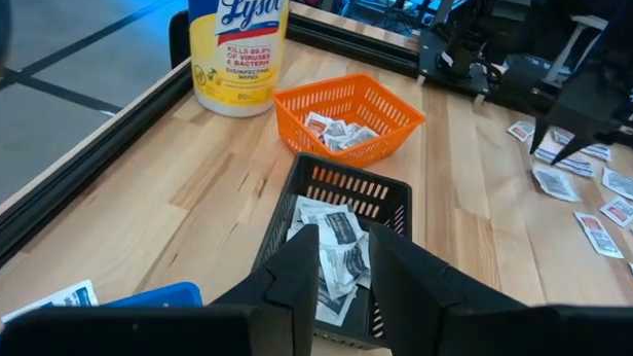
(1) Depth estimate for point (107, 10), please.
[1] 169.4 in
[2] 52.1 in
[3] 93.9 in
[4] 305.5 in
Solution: [3]
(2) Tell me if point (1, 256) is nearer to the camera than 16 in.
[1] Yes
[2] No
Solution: [1]
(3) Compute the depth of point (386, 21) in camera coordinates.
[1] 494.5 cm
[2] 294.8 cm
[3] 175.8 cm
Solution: [2]
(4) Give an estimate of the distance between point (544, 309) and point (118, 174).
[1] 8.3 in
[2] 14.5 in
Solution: [2]
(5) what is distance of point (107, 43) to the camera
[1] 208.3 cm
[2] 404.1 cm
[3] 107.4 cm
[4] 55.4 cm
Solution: [1]
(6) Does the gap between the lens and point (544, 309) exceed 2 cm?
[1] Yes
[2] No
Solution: [1]
